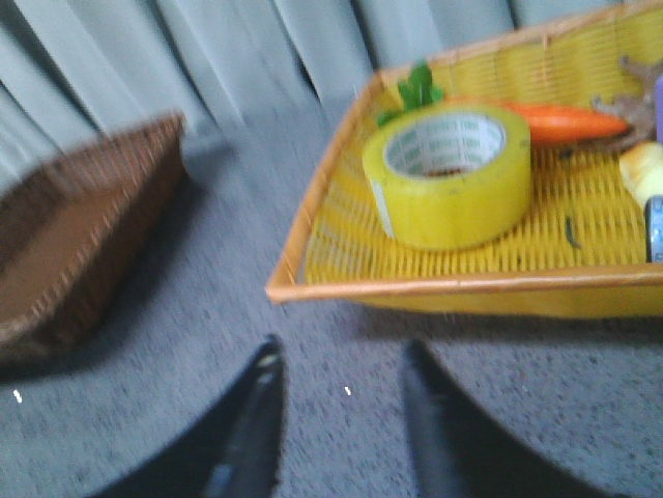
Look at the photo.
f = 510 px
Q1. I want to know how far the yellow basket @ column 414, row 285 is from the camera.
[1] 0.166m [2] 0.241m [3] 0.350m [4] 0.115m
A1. 2

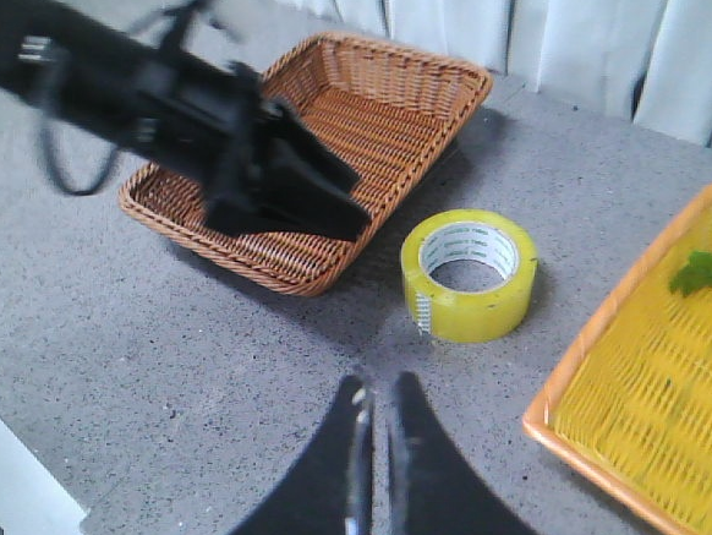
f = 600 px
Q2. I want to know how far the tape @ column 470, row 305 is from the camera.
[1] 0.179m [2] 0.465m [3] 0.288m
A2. 2

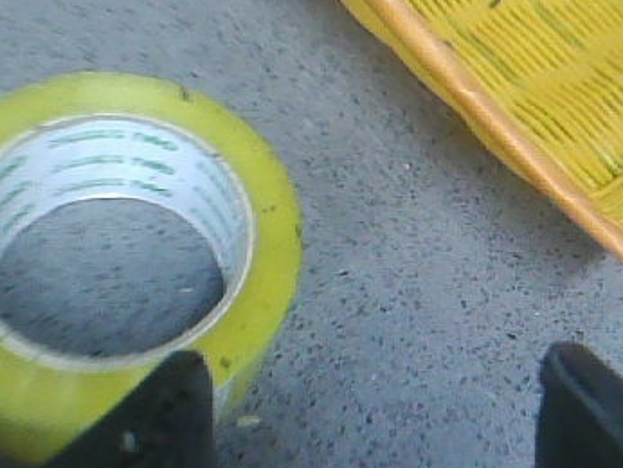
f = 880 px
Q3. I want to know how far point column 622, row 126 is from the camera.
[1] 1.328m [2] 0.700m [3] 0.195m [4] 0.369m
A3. 4

